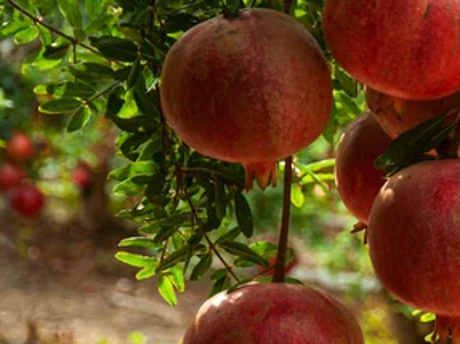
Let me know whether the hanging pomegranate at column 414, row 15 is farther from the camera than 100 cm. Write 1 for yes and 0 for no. 0
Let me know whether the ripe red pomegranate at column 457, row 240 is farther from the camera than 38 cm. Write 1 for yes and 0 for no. 1
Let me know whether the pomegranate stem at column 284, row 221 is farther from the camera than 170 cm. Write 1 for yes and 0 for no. 0
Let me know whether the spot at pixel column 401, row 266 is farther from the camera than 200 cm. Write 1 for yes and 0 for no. 0
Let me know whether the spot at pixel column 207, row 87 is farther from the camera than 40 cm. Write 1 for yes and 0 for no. 1
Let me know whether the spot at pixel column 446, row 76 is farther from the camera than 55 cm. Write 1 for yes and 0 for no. 1
